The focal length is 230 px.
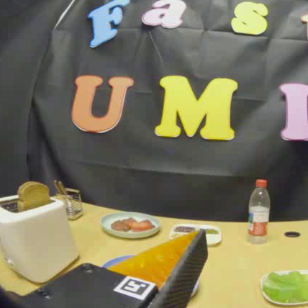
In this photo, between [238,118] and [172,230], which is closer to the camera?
[172,230]

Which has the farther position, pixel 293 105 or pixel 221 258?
pixel 293 105

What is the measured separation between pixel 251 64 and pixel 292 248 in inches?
35.94

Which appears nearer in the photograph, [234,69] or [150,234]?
[150,234]

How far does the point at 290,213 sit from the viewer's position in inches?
35.86

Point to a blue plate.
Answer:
[118,260]

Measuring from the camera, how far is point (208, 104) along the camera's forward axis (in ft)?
3.300

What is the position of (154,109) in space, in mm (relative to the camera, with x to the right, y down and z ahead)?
(-1, -232, 1071)

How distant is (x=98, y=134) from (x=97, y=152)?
9.2cm

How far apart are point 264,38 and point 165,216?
1.096 metres

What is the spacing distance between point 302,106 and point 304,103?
22 mm

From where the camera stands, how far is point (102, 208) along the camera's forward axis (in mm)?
1030

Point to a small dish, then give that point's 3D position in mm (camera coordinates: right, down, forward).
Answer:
(214, 237), at (160, 298, 670)

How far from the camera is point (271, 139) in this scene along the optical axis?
0.920 m

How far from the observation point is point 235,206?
0.971 m

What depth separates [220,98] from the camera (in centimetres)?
99.0

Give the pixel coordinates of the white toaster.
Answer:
(29, 240)

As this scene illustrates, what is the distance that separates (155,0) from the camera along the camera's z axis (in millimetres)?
1060

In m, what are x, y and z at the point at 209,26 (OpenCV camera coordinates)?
(0.208, -0.723, 0.988)

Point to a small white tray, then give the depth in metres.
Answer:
[272,297], 0.321 metres

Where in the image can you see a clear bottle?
(259, 213)

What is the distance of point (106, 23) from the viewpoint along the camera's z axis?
1120 mm
